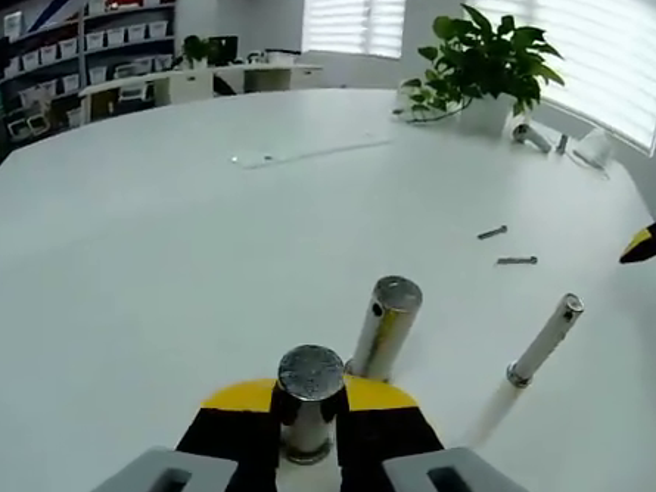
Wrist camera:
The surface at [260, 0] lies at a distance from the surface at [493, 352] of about 225.5 inches.
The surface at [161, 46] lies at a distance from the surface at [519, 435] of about 215.6 inches.
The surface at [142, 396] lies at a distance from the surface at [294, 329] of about 3.7 inches.
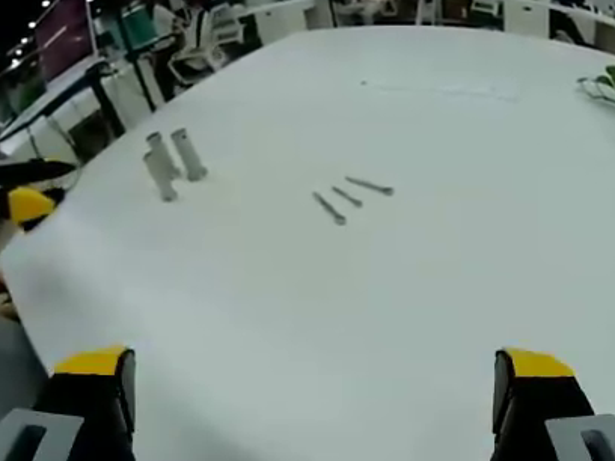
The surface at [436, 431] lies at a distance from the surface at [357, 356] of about 2.6 inches.
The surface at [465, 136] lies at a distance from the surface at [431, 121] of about 2.1 inches.
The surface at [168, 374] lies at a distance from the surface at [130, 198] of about 10.9 inches.
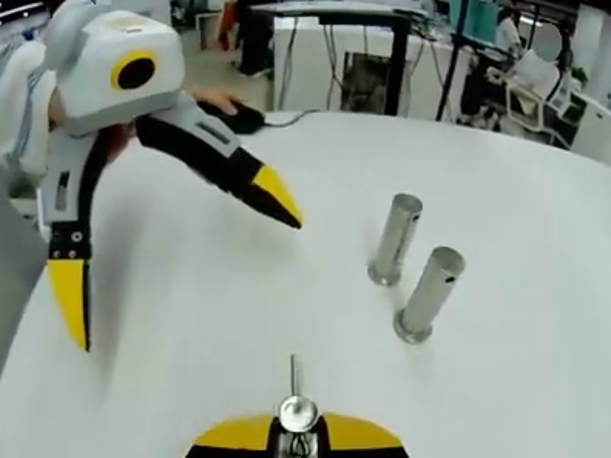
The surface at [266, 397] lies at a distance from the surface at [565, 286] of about 10.9 inches.
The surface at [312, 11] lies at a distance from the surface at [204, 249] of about 15.5 inches.
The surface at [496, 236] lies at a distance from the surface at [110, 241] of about 13.6 inches.
